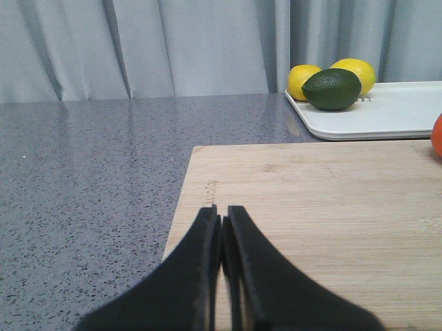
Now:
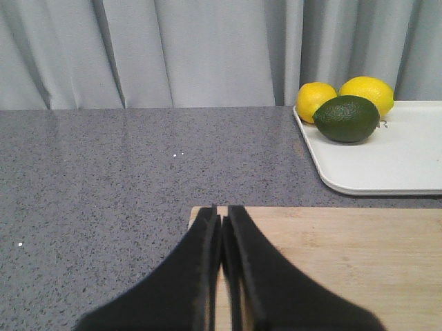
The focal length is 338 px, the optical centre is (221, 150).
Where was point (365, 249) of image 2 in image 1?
[347, 165]
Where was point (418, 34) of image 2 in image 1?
[396, 25]
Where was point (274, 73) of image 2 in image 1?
[267, 63]
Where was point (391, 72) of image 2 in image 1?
[373, 59]
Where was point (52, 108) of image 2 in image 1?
[63, 100]
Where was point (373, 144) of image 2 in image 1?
[357, 111]
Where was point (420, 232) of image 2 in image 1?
[396, 154]
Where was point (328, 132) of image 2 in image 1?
[316, 101]
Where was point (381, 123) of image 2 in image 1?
[366, 98]
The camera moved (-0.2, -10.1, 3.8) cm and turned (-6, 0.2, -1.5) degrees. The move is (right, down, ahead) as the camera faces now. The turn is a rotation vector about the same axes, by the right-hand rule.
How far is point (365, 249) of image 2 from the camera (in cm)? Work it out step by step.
Same point in image 1: (347, 165)
Lens distortion: small
With the camera's turn undone = (347, 165) rotated by (6, -0.2, 1.5) degrees = (346, 133)
Parallax in y = 133 - 249 = -116 px
Pixels from centre = 133 - 150 = -17 px
Depth = (focal length * move down - pixels from centre * move ahead) / parallax = (338 * (-10.1) - (-17) * 3.8) / (-116) = (-3413.8 - (-64.6)) / (-116) = -3349.2 / (-116) = 28.9 cm
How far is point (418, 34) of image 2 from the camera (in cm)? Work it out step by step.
Same point in image 1: (396, 25)
Lens distortion: small
With the camera's turn undone = (396, 25) rotated by (6, -0.2, 1.5) degrees = (406, -12)
Parallax in y = -12 - 34 = -46 px
Pixels from centre = -12 - 150 = -162 px
Depth = (focal length * move down - pixels from centre * move ahead) / parallax = (338 * (-10.1) - (-162) * 3.8) / (-46) = (-3413.8 - (-615.6)) / (-46) = -2798.2 / (-46) = 60.8 cm
